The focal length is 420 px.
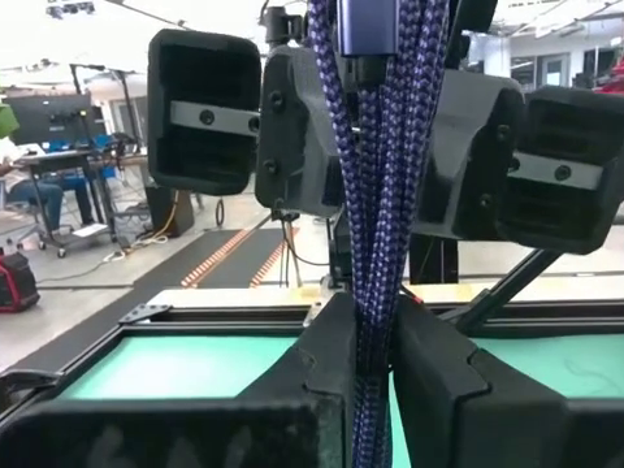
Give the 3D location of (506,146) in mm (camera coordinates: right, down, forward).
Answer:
(69, -31, 145)

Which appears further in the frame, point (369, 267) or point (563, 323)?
point (563, 323)

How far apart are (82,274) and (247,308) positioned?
3.36 metres

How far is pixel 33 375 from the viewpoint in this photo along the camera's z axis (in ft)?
1.69

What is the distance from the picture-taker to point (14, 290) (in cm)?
291.8

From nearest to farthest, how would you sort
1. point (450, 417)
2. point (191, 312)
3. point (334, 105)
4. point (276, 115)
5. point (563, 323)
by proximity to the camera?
point (450, 417), point (334, 105), point (276, 115), point (563, 323), point (191, 312)

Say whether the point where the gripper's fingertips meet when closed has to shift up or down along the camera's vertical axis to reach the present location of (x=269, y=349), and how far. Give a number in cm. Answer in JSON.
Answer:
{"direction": "down", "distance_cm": 13.4}

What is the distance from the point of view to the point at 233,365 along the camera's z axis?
53.8 centimetres

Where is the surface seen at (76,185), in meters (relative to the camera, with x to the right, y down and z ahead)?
(-2.370, -0.491, 4.358)

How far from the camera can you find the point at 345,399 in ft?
0.20

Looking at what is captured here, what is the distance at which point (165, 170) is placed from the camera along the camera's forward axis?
7.01 inches

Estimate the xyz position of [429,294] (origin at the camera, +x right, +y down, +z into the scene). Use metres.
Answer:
(0.186, 0.095, 0.653)

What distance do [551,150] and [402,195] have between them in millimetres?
102

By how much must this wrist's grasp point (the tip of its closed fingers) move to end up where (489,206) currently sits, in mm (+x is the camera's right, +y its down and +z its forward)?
(49, -31, 43)

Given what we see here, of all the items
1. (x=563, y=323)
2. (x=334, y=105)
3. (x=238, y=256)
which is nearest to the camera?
(x=334, y=105)

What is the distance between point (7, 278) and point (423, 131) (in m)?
3.49

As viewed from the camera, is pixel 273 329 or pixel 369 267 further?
pixel 273 329

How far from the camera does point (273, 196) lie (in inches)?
6.20

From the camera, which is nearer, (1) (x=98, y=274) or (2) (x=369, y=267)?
(2) (x=369, y=267)

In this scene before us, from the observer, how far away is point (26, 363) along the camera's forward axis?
2.27 metres

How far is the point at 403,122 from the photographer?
85 mm

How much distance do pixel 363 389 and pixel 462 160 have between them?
0.09m

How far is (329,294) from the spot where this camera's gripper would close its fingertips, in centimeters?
57.7

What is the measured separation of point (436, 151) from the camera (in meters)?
0.14

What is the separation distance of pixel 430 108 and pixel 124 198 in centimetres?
513.5

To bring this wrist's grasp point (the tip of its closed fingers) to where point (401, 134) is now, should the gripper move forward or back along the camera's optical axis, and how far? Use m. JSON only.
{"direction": "back", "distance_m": 0.023}

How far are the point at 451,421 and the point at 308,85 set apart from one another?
116mm
